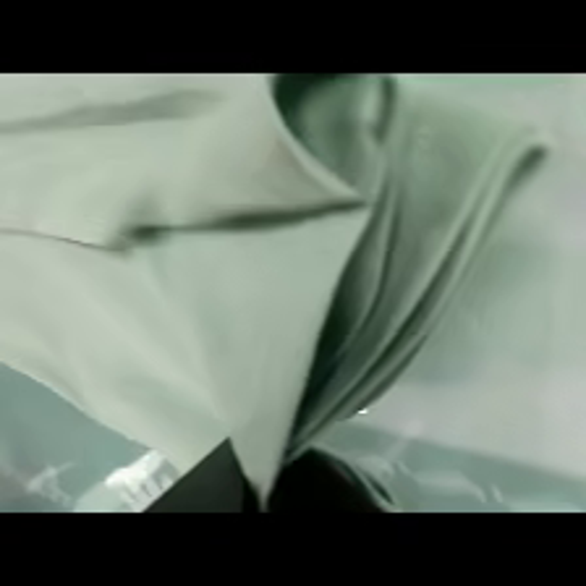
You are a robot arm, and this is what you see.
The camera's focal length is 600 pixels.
distance camera the spot at [485, 469]
(Unit: inches) Round it. Format: JSON
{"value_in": 8}
i need the depth for the spot at [584, 346]
(Unit: inches) Round it. Format: JSON
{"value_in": 7}
Taking depth into account, what's the distance between the spot at [485, 469] and the spot at [584, 346] (inches)? Round it. Format: JSON
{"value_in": 2}
